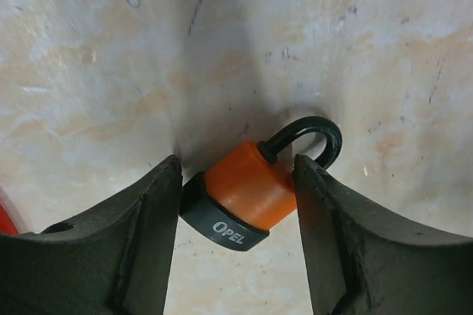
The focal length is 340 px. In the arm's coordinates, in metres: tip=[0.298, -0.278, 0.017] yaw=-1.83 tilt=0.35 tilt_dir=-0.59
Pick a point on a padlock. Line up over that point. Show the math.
Padlock: pixel (233, 202)
Spot straight below the gripper: (238, 164)
Error right in the image ≈ -0.003 m
Error up in the image ≈ -0.007 m
Image right, in the arm's axes = (cos(yaw), sin(yaw)) = (cos(-1.83), sin(-1.83)) = (-0.256, -0.967)
Image up, in the arm's axes = (-sin(yaw), cos(yaw)) = (0.967, -0.256)
Move = error right × image right + error up × image up = -0.003 × (-0.256, -0.967) + (-0.007) × (0.967, -0.256) = (-0.006, 0.005) m
New position = tip + move = (0.298, -0.278) + (-0.006, 0.005) = (0.292, -0.273) m
Distance to move = √((-0.006)² + 0.005²) = 0.008 m
Lined up before the move (within 0.02 m)? 0.008 < 0.02, so yes
